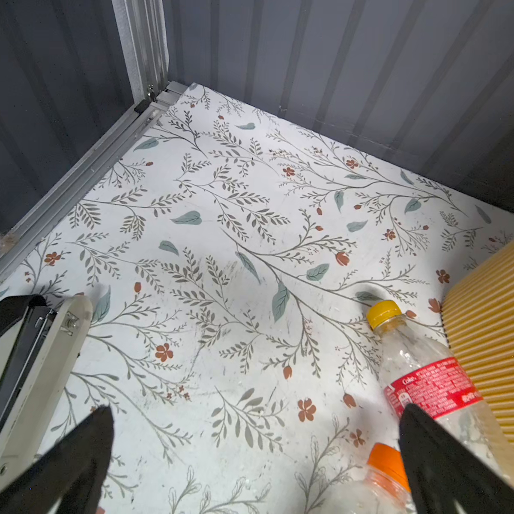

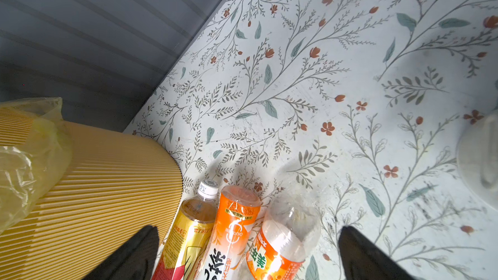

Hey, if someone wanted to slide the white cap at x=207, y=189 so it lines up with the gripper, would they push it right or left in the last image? right
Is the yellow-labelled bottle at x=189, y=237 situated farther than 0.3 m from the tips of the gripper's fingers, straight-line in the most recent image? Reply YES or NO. NO
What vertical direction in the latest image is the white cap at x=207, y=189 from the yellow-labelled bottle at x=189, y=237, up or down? up
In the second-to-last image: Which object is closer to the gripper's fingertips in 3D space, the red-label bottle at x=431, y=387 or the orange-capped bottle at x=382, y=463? the orange-capped bottle
